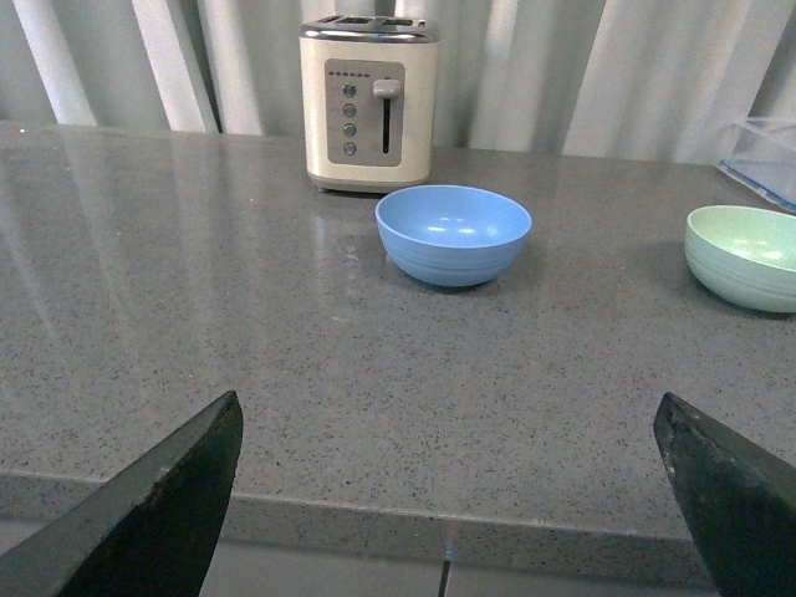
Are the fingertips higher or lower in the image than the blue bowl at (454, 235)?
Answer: lower
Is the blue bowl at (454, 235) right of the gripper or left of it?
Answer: right
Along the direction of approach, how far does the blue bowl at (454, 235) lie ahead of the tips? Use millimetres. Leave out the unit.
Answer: 385
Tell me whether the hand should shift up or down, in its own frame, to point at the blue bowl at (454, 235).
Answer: down
